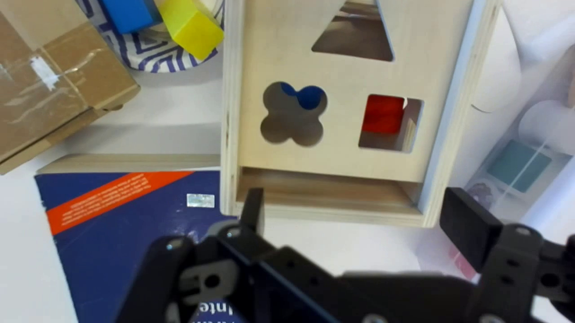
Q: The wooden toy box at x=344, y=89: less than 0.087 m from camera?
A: No
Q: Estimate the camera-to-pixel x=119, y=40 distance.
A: 0.274 m
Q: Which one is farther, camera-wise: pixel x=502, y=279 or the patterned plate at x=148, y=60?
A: The patterned plate at x=148, y=60
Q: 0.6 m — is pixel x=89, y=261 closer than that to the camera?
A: Yes
